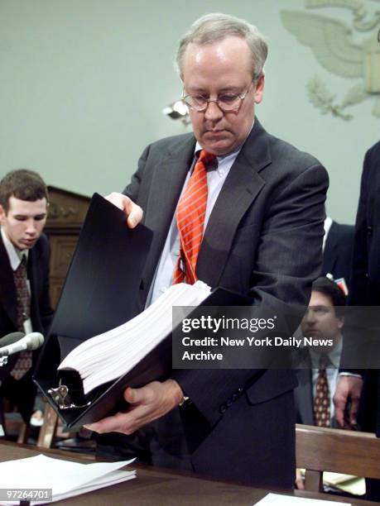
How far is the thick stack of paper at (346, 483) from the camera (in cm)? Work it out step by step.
Opposite edges: (322, 477), (365, 488)
Physical size ≈ 14.1 cm
Size in pixels = √((365 − 322)² + (488 − 477)²) = 44 px
Focal length ≈ 730 px
Distance = focal length × physical size / size in pixels = 730 × 14.1 / 44 = 233.9 cm
